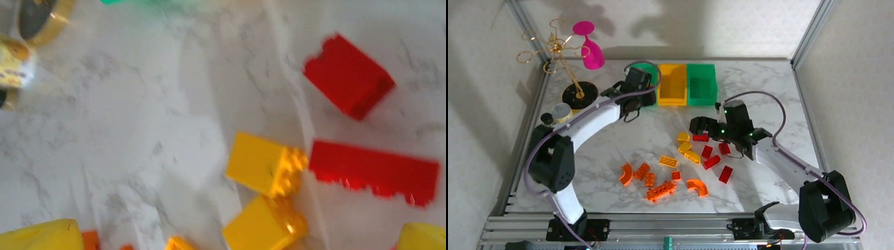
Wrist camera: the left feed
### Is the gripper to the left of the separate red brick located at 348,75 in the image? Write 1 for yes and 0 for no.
1

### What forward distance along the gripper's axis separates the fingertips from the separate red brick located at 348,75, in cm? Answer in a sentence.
The approach depth from the fingertips to the separate red brick located at 348,75 is about 10.2 centimeters.

